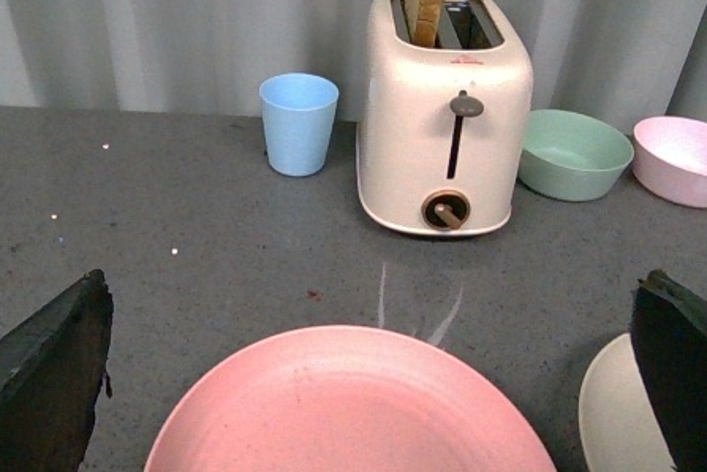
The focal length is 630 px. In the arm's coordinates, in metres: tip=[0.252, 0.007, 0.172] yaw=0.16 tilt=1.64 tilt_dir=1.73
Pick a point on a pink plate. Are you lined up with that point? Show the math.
Pink plate: at (353, 445)
Where the gripper would land if it went straight down: below the picture
Error right in the picture ≈ 0.024 m
Error up in the picture ≈ 0.189 m
Picture right, in the arm's axes = (cos(yaw), sin(yaw)) = (cos(0.16), sin(0.16)) = (0.987, 0.159)
Picture up, in the arm's axes = (-sin(yaw), cos(yaw)) = (-0.159, 0.987)
Move = error right × picture right + error up × picture up = 0.024 × (0.987, 0.159) + 0.189 × (-0.159, 0.987) = (-0.006, 0.190) m
Goal = tip + move = (0.252, 0.007) + (-0.006, 0.190) = (0.246, 0.197) m
Length of the move = √((-0.006)² + 0.190²) = 0.190 m
Lined up (within 0.02 m)? 0.190 ≥ 0.02, so no
